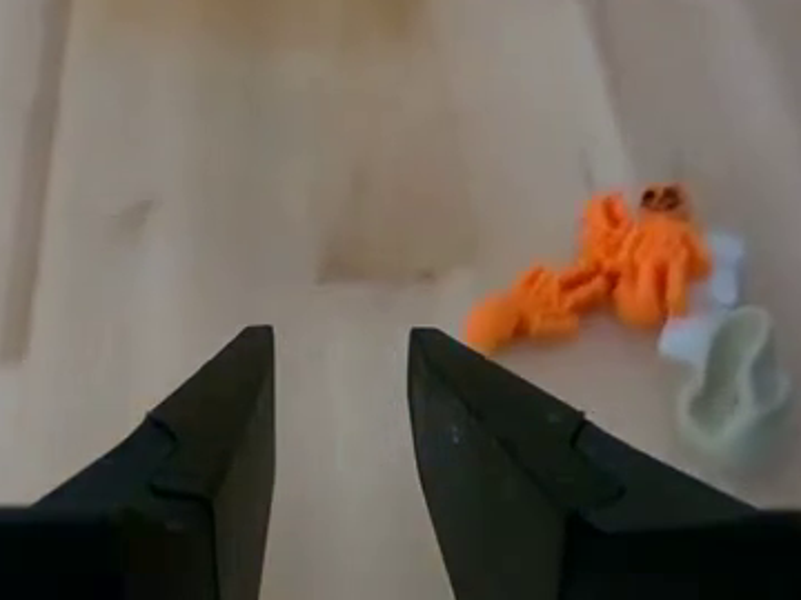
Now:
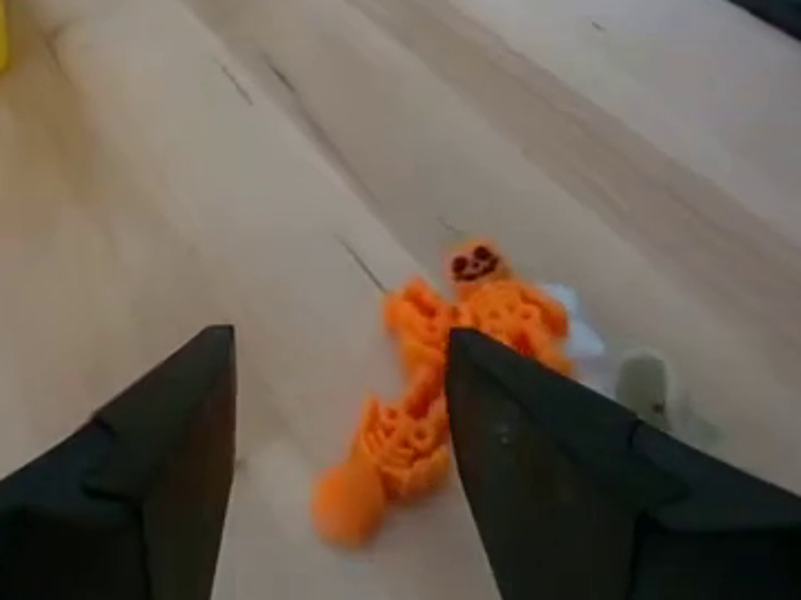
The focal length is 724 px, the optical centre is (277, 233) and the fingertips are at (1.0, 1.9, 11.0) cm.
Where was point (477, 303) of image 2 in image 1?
[649, 229]
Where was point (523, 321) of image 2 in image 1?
[672, 257]
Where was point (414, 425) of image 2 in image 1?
[560, 294]
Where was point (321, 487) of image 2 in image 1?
[477, 310]
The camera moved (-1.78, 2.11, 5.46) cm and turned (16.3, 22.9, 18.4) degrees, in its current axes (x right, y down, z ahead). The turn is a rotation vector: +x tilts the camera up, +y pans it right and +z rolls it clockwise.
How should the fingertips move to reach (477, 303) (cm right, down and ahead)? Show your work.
Match in image 1: (649, 229)
Lens distortion: small
Without the rotation = (649, 229) rotated by (-16.3, -22.9, -18.4) degrees = (352, 364)
Shift in x = 352 - 477 = -125 px
Pixels from centre = 352 - 277 = 75 px
Depth = (focal length × move right - pixels from centre × move ahead) / shift = (724 × (-1.78) - 75 × 5.46) / (-125) = (-1288.72 - 409.5) / (-125) = -1698.22 / (-125) = 13.6 cm
Right of the camera = (x - centre x) × depth / focal length = (477 - 277) × 13.6 / 724 = 3.8 cm
Down from the camera = (y - centre y) × depth / focal length = (303 - 233) × 13.6 / 724 = 1.3 cm
Offset = (right, down, depth) - fingertips = (3.8, 1.3, 13.6) - (1.0, 1.9, 11.0) = (2.8, -0.6, 2.6) cm
Between the fingers? no
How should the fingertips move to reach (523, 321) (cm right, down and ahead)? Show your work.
Match in image 1: (672, 257)
Lens distortion: small
Without the rotation = (672, 257) rotated by (-16.3, -22.9, -18.4) degrees = (378, 381)
Shift in x = 378 - 523 = -145 px
Pixels from centre = 378 - 277 = 101 px
Depth = (focal length × move right - pixels from centre × move ahead) / shift = (724 × (-1.78) - 101 × 5.46) / (-145) = (-1288.72 - 551.46) / (-145) = -1840.18 / (-145) = 12.7 cm
Right of the camera = (x - centre x) × depth / focal length = (523 - 277) × 12.7 / 724 = 4.3 cm
Down from the camera = (y - centre y) × depth / focal length = (321 - 233) × 12.7 / 724 = 1.5 cm
Offset = (right, down, depth) - fingertips = (4.3, 1.5, 12.7) - (1.0, 1.9, 11.0) = (3.3, -0.4, 1.7) cm
Between the fingers? no
